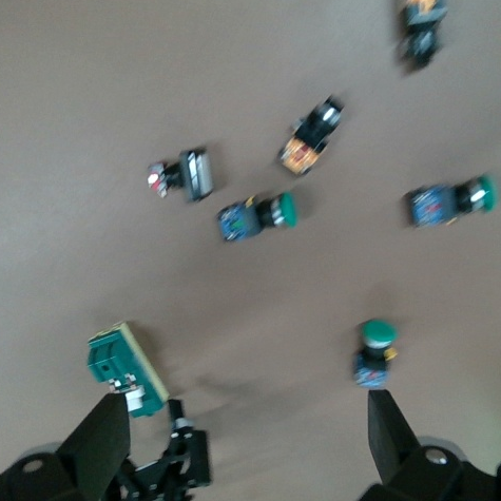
Question: Tell me the sideways distance I'd have to cover to line up with the switch at (126, 371). Answer in a sentence.
Answer: Laterally, the switch at (126, 371) lies away from the gripper tips by 6 inches to the left.

Question: how far do I still have to push forward to be even with the switch at (126, 371)
Answer in a sentence.
Answer: The forward offset of the switch at (126, 371) from the gripper's fingertips along the gripper's pointing direction is 12 inches.

